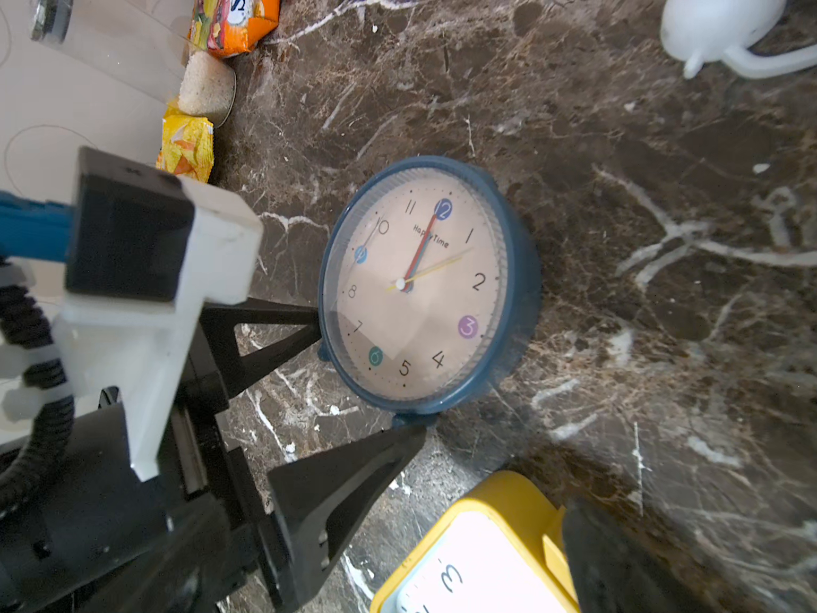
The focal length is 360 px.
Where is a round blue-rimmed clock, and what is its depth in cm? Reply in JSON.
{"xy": [429, 295], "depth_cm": 18.3}
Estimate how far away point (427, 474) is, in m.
0.209
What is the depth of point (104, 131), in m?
0.489
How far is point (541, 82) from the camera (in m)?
0.186
